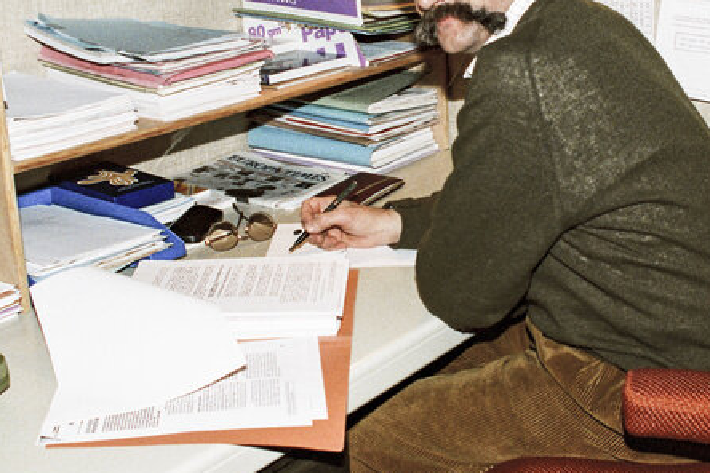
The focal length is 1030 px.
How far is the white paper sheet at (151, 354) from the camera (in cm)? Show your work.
Edge pixels: (44, 343), (239, 343)
Actual span ≈ 25.1 cm
Span in pixels = 239 - 44 = 195 px
Distance from the camera = focal length × actual span / span in pixels = 1030 × 25.1 / 195 = 132.6 cm
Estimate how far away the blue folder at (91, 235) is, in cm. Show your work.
Edge pixels: (26, 267), (184, 242)
Actual span ≈ 27.4 cm
Span in pixels = √((184 - 26)² + (267 - 242)²) = 160 px
Distance from the camera = focal length × actual span / span in pixels = 1030 × 27.4 / 160 = 176.4 cm
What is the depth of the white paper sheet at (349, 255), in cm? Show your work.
Edge pixels: (270, 239), (415, 260)
Actual span ≈ 24.5 cm
Span in pixels = √((415 - 270)² + (260 - 239)²) = 147 px
Distance from the camera = focal length × actual span / span in pixels = 1030 × 24.5 / 147 = 171.7 cm
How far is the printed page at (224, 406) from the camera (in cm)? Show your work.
Edge pixels: (48, 415), (325, 391)
Actual span ≈ 33.4 cm
Span in pixels = √((325 - 48)² + (415 - 391)²) = 278 px
Distance from the camera = focal length × actual span / span in pixels = 1030 × 33.4 / 278 = 123.7 cm
